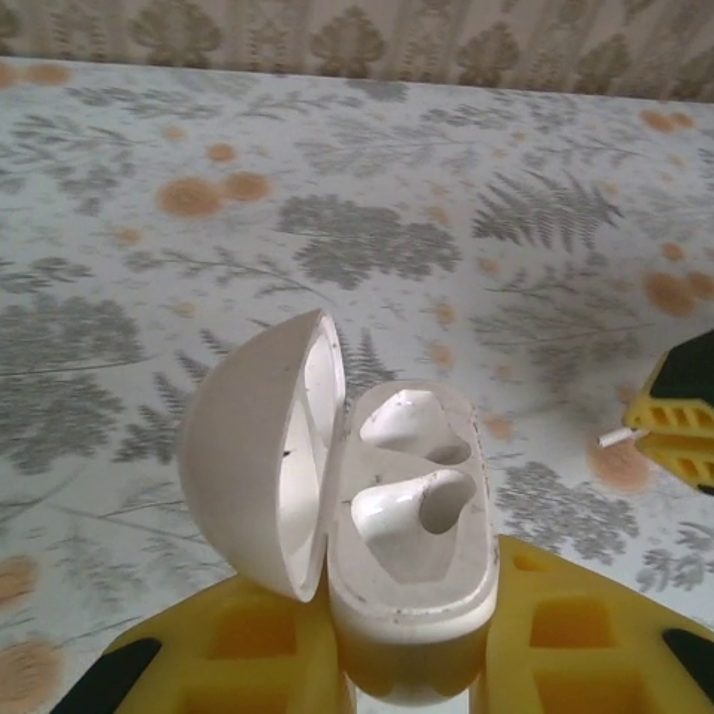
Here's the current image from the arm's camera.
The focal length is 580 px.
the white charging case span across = 4.2 centimeters.
